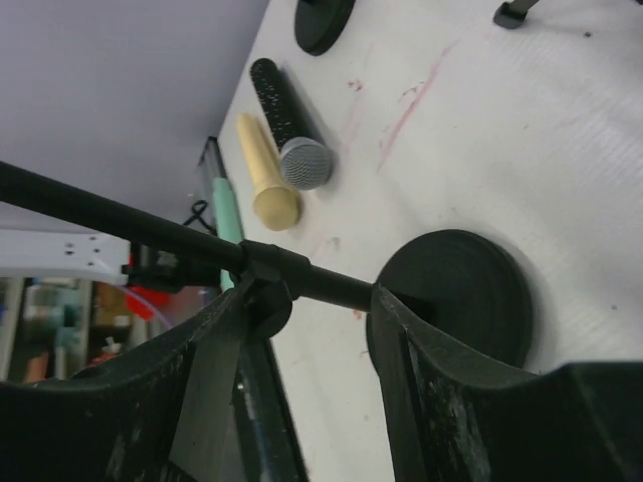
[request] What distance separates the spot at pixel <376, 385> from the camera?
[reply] About 0.32 m
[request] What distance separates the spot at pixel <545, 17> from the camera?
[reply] About 0.23 m
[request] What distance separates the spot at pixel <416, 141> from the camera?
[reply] About 0.30 m
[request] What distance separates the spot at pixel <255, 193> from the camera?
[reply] About 0.44 m
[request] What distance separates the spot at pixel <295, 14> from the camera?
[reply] About 0.47 m
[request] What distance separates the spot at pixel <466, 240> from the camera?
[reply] About 0.24 m
